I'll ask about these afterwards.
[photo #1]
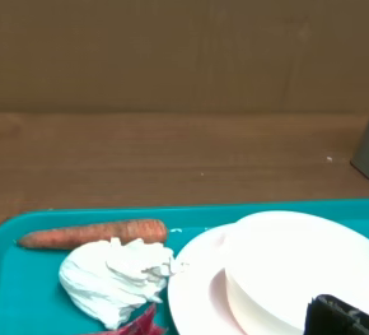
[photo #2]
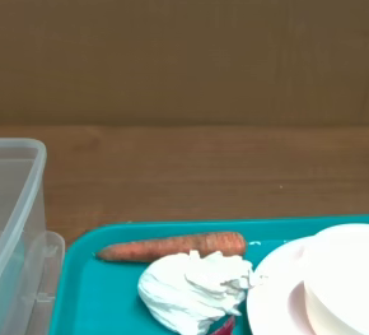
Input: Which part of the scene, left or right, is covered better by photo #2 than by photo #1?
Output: left
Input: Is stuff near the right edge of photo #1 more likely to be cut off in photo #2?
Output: yes
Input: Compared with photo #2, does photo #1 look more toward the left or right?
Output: right
